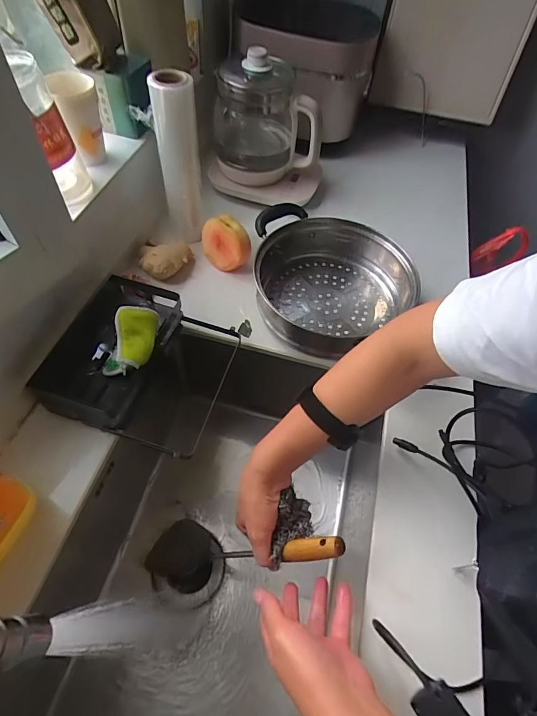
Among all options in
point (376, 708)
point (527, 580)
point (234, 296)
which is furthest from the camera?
point (234, 296)

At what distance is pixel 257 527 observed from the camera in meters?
0.435

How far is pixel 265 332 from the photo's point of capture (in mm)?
612

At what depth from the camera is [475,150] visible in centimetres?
105.2

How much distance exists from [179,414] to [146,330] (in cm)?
32.8

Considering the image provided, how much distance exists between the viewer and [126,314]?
0.491 m

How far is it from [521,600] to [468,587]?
0.074 m

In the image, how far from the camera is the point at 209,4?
710 mm

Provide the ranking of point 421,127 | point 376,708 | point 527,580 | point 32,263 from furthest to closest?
point 421,127, point 32,263, point 527,580, point 376,708

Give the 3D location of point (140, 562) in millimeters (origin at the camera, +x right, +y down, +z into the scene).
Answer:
(-206, 330, 634)

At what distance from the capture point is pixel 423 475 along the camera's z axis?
1.678 ft

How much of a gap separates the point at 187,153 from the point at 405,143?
686 mm

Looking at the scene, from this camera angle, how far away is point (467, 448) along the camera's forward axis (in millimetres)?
526

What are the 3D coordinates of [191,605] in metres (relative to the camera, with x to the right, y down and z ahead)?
(-0.119, 0.382, 0.607)

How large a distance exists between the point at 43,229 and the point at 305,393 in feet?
1.073

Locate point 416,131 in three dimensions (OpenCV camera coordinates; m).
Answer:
(0.384, -0.586, 1.017)

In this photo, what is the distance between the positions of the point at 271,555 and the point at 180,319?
34.3cm

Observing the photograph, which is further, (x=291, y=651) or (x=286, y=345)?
(x=286, y=345)

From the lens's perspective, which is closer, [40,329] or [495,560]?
[495,560]

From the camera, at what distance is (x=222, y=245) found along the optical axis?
2.171ft

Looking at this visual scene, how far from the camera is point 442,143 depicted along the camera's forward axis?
1032 millimetres

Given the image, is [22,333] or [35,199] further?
[22,333]

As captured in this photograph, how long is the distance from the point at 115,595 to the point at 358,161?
101.9 centimetres
